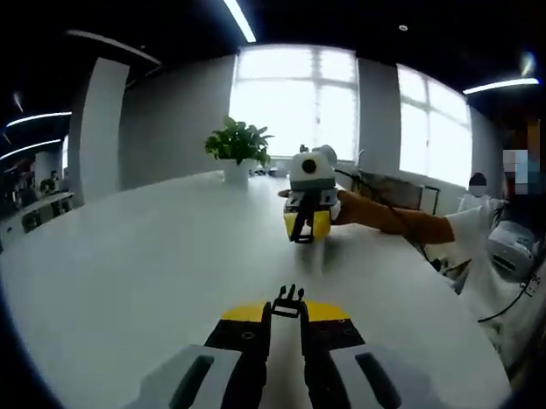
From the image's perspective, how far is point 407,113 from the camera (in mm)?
1851

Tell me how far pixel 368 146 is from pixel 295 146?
0.962 m

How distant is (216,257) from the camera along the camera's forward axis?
0.241 m

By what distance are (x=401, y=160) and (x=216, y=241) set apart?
103.53 inches

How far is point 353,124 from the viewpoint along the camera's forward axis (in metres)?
2.129

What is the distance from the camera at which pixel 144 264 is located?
0.660 ft

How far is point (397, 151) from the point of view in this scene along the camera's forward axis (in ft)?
6.601

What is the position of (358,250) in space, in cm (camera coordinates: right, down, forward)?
(14.0, 7.4, 27.1)

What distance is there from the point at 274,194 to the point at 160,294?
54.7cm

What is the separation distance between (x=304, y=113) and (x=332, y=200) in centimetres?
231.4

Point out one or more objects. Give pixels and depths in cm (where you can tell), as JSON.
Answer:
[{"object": "potted plant", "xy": [237, 151], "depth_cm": 89.9}, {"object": "white table", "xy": [122, 276]}]

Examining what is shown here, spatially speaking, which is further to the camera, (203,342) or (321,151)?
(321,151)

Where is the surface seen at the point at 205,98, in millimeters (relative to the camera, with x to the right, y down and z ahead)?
(-972, -1528, 2215)

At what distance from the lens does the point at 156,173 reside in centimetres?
251.1

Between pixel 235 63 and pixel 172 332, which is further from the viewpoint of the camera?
pixel 235 63

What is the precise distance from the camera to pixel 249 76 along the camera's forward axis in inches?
86.11

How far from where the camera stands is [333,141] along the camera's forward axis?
2.232m
